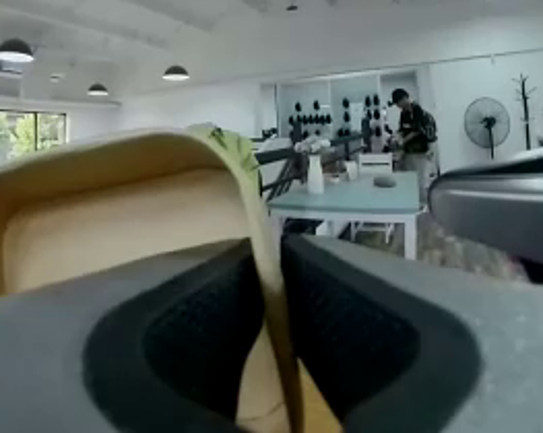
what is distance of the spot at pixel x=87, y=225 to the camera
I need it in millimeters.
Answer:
around 161 mm
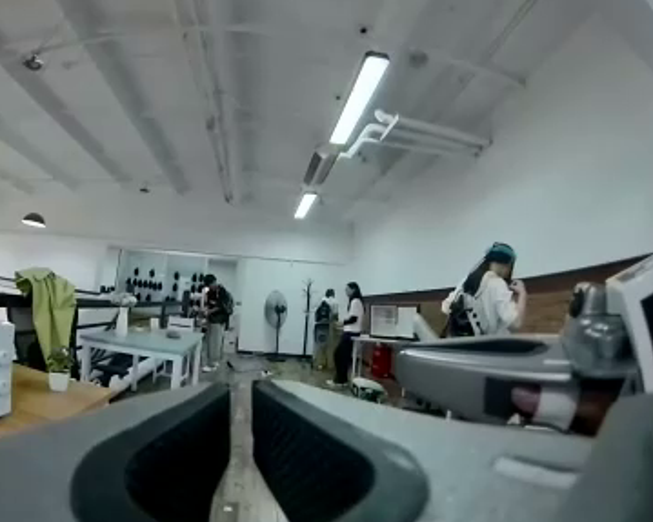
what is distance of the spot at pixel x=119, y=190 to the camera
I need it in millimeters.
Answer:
around 4557 mm
